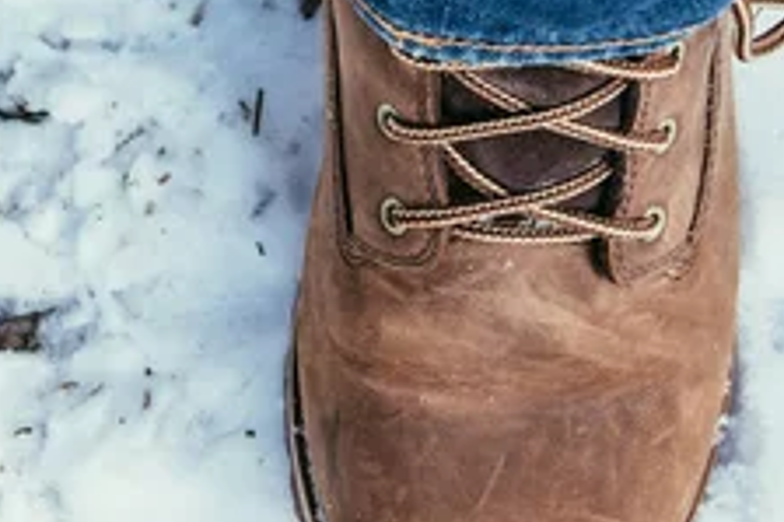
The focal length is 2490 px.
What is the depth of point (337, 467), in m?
0.637
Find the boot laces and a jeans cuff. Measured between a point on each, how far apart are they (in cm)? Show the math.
Boot laces: at (575, 124), depth ≈ 58.4 cm
Jeans cuff: at (530, 33), depth ≈ 54.0 cm
Gap across the image ≈ 2.2 cm
Depth gap = 58.4 - 54.0 = 4.4 cm
Total distance = √(gap across the image² + depth gap²) = √(2.2² + 4.4²) = 4.9 cm
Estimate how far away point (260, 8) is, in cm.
69.1
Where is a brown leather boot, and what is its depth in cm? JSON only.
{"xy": [516, 345], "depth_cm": 61.4}
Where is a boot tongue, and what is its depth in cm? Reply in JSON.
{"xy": [533, 145], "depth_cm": 59.1}
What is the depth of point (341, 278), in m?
0.630
